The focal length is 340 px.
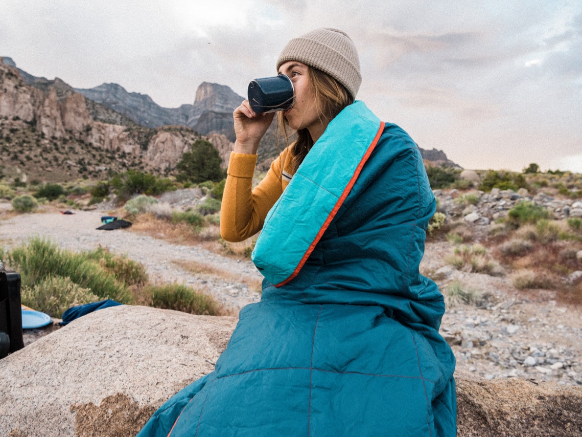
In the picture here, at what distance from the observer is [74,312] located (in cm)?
285

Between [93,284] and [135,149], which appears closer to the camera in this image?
[93,284]

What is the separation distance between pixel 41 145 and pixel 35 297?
60166 mm

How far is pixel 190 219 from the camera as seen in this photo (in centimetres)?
1153

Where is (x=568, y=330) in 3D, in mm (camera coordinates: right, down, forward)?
(3983, 1604, 4938)

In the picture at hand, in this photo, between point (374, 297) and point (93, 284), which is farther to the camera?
point (93, 284)

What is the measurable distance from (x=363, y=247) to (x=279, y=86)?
71 centimetres

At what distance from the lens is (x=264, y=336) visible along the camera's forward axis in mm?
1134

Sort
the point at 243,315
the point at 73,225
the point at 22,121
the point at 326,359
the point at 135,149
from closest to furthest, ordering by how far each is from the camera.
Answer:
the point at 326,359 < the point at 243,315 < the point at 73,225 < the point at 22,121 < the point at 135,149

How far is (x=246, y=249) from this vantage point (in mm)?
8635

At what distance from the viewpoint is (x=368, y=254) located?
1.17 m

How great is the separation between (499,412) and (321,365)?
1.20 metres

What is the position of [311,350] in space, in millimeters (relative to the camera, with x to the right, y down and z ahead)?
(64, 417, 1061)

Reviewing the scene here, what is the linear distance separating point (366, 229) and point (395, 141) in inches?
12.6

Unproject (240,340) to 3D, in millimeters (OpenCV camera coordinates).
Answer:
(-181, 436, 1201)

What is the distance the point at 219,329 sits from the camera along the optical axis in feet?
8.15

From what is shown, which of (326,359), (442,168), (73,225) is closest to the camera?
(326,359)

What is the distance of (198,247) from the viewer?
912 cm

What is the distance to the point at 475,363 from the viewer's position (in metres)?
4.15

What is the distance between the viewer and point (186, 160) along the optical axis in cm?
2945

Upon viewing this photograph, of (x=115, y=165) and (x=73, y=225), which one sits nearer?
(x=73, y=225)

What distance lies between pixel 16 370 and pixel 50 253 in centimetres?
287

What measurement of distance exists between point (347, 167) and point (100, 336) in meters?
2.00
